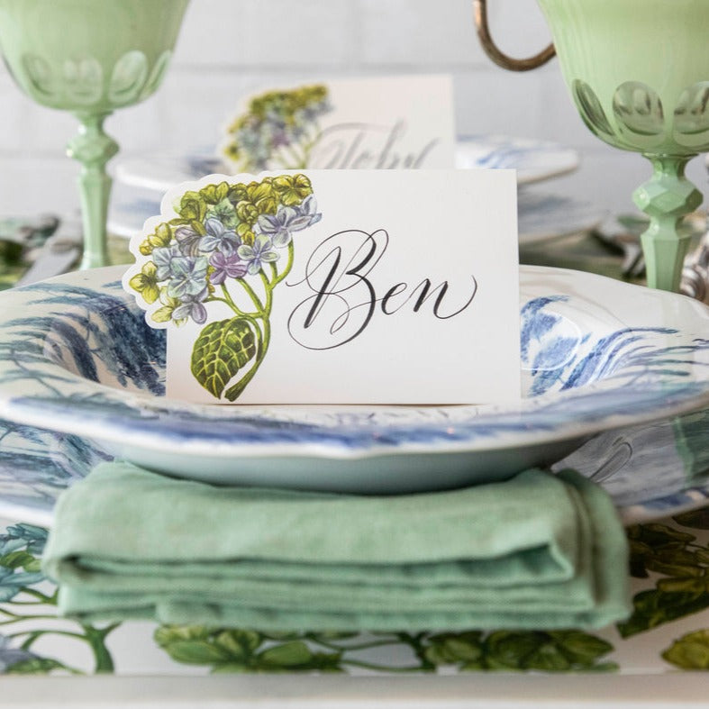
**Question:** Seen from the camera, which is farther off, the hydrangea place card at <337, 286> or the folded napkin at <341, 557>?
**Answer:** hydrangea place card

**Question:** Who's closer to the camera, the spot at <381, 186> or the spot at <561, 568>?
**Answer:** spot at <561, 568>

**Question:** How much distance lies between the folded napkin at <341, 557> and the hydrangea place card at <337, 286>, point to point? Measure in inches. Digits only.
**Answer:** 4.0

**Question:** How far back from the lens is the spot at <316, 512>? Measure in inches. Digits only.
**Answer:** 14.7

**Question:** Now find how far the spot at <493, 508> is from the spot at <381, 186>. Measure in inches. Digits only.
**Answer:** 4.4

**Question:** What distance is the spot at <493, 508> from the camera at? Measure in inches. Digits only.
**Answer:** 14.7

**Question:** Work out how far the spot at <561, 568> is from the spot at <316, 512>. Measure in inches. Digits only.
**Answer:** 2.3

